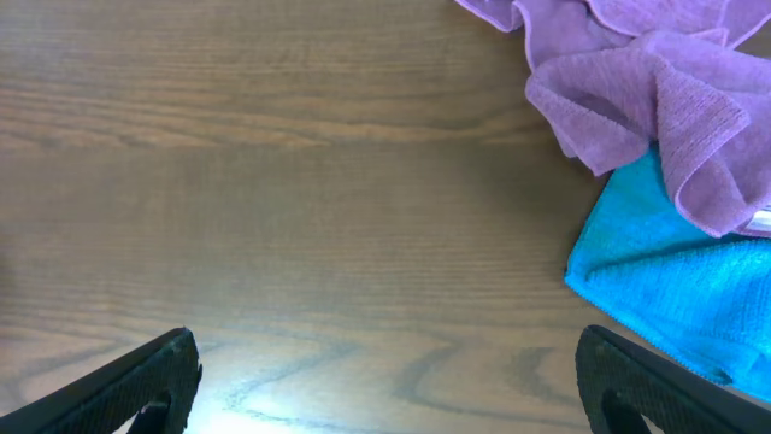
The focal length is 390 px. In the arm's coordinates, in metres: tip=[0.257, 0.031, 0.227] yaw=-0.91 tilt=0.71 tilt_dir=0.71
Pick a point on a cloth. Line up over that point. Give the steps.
Cloth: pixel (676, 281)
Spot straight below the gripper: (394, 337)
Offset right in the picture: about 0.226 m
Offset up in the picture: about 0.045 m
Picture right, in the arm's axes = (cos(yaw), sin(yaw)) = (cos(-0.91), sin(-0.91)) = (0.614, -0.790)
Picture up, in the arm's axes = (-sin(yaw), cos(yaw)) = (0.790, 0.614)
Move = offset right * picture right + offset up * picture up = 0.226 * (0.614, -0.790) + 0.045 * (0.790, 0.614) = (0.174, -0.151) m
Goal = tip + move = (0.257, 0.031) + (0.174, -0.151) = (0.431, -0.120) m
Distance to move = sqrt(0.174^2 + (-0.151)^2) = 0.230 m
Lined up already (within 0.02 m)? 0.230 >= 0.02, so no
